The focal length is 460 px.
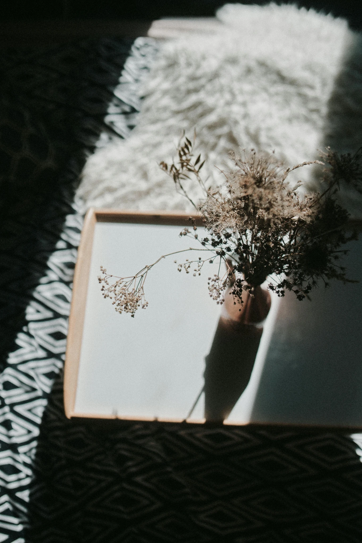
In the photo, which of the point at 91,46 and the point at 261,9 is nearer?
the point at 91,46

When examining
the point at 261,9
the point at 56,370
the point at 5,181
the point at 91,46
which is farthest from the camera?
the point at 261,9

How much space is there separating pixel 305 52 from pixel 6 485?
1.76 m

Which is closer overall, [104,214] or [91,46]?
[104,214]

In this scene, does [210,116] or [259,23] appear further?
[259,23]

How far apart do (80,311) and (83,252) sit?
0.16 metres

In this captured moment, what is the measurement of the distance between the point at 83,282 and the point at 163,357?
0.90 ft

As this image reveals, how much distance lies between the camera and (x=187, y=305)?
110cm

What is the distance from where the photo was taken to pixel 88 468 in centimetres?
104

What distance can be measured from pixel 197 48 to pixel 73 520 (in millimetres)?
1656

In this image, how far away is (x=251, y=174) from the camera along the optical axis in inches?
26.7

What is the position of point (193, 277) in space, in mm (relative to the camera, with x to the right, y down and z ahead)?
(32, 15, 1136)

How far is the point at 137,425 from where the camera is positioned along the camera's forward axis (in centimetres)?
107

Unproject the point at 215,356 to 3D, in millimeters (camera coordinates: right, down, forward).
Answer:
(77, 188, 1022)

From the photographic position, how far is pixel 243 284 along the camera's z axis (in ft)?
2.94

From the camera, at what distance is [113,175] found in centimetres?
150

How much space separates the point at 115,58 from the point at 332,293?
1223mm

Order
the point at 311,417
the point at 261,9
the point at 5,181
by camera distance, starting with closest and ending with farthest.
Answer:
the point at 311,417, the point at 5,181, the point at 261,9

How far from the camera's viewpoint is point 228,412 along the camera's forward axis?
0.96 meters

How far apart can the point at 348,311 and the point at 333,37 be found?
4.23 feet

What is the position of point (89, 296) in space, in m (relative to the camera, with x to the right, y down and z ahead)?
(-0.22, 0.06, 1.12)

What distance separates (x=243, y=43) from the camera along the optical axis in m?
1.82

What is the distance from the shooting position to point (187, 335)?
41.7 inches
